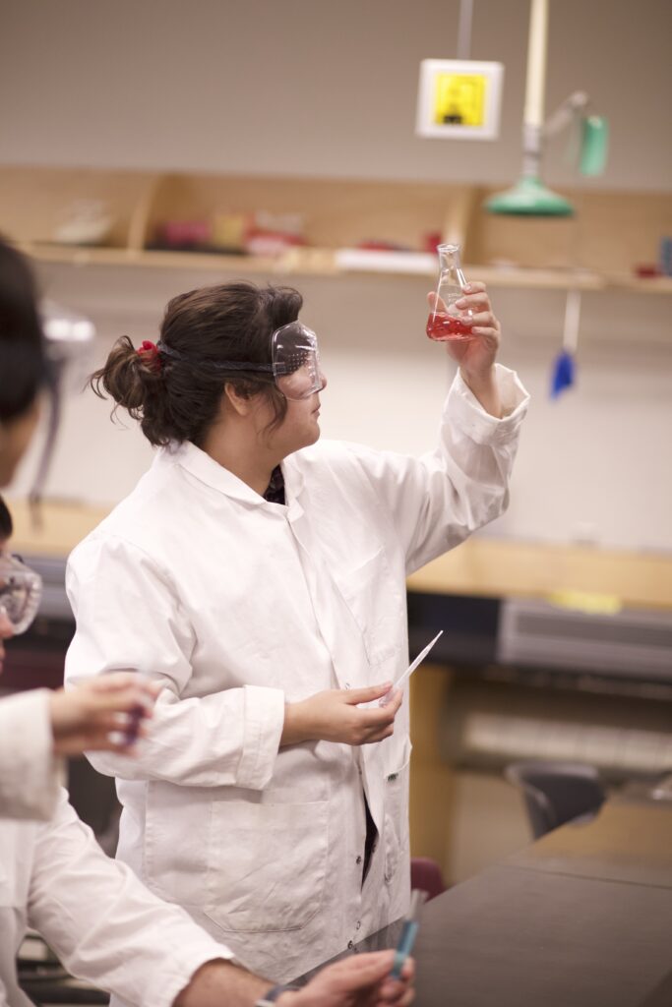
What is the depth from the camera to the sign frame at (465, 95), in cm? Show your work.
Opposite edges: (417, 100), (501, 100)
Physical size across the line of sight: about 25.3 cm
Size in pixels = 501 - 417 = 84 px
Focal length: about 1260 px
Depth = focal length * physical size / size in pixels = 1260 * 25.3 / 84 = 379.5 cm
